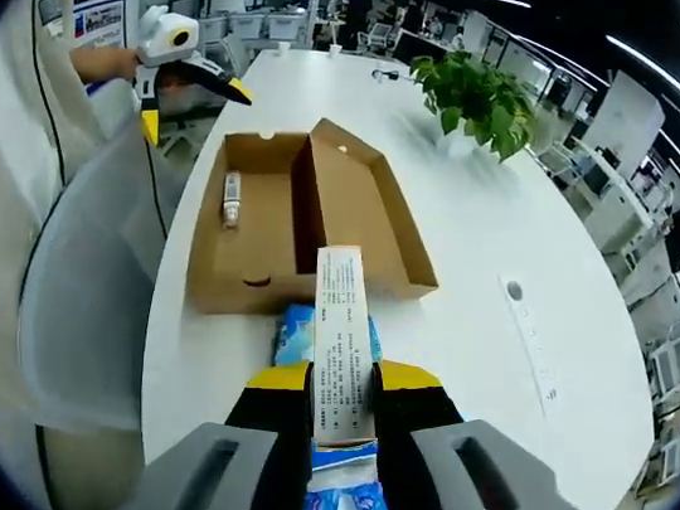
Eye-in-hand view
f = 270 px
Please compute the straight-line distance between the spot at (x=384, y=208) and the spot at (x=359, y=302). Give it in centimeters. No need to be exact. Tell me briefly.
The Euclidean distance from the spot at (x=384, y=208) to the spot at (x=359, y=302) measures 33 cm.
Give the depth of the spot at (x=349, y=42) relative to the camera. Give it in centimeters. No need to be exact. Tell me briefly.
From where the picture was taken, the spot at (x=349, y=42) is about 410 cm away.
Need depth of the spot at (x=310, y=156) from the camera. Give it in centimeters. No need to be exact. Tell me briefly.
The camera sees the spot at (x=310, y=156) at a depth of 40 cm.
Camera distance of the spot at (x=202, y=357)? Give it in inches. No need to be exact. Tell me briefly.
In camera coordinates, the spot at (x=202, y=357) has a depth of 11 in.
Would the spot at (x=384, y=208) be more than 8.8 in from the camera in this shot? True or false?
True
